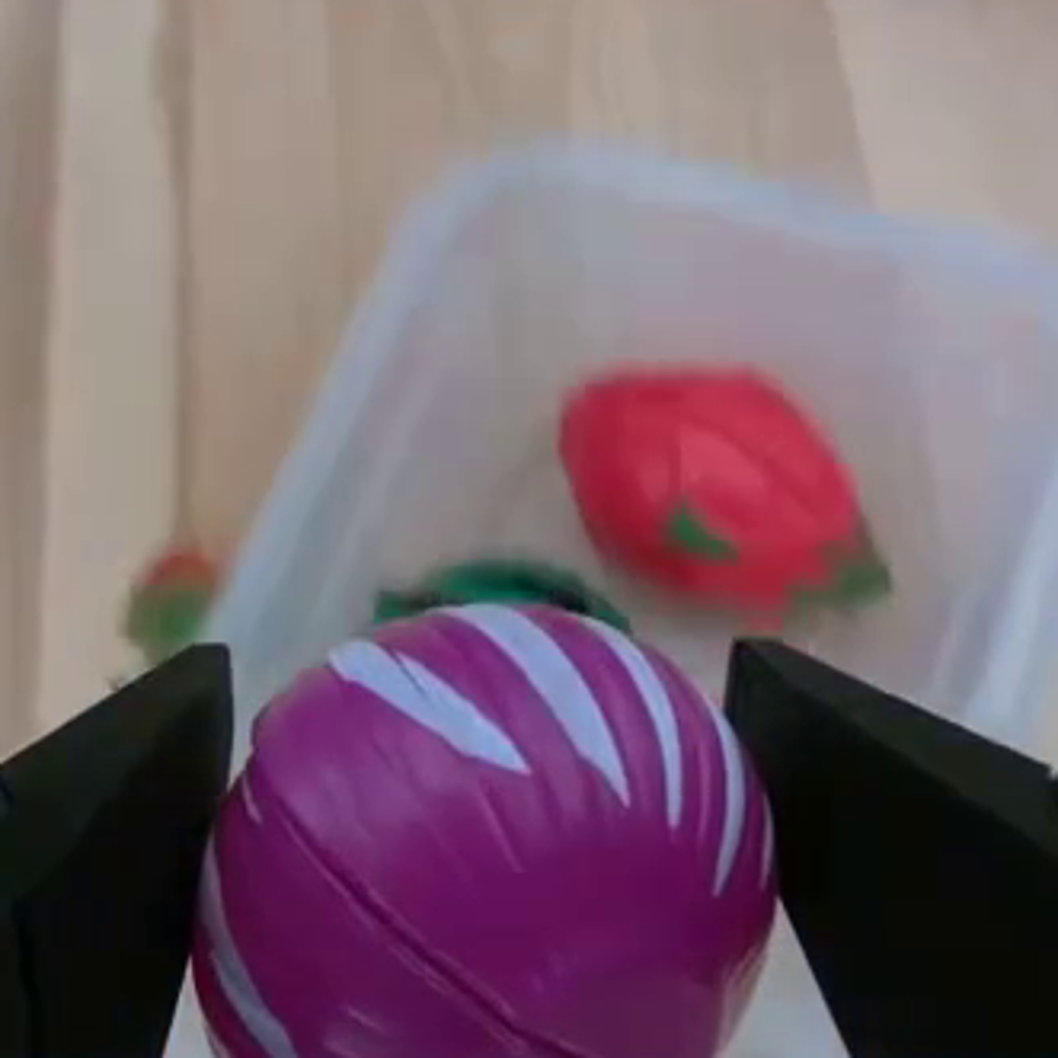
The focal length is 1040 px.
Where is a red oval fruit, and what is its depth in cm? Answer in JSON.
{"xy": [707, 477], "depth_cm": 20.2}
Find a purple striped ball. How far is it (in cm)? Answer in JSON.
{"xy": [487, 855], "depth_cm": 7.5}
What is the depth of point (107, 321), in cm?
31.1
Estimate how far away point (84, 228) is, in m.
0.32
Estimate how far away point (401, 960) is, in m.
0.07
